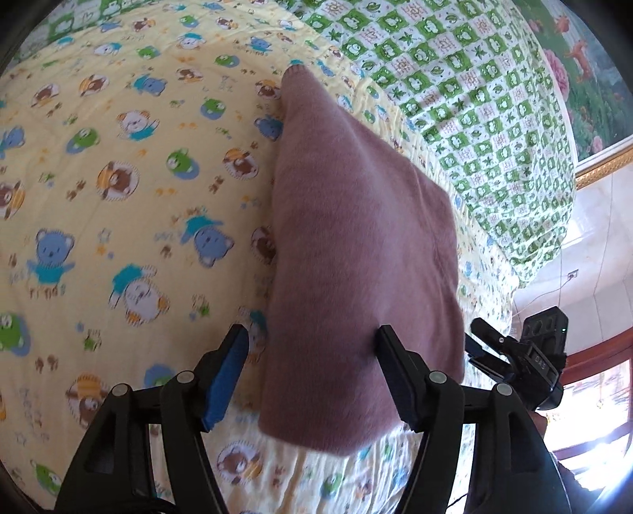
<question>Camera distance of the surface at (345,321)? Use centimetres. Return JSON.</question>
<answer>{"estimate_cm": 12.2}</answer>
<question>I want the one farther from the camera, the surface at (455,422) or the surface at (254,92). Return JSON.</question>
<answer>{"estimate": "surface at (254,92)"}</answer>
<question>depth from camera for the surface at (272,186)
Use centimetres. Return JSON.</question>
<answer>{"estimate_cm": 20.1}</answer>
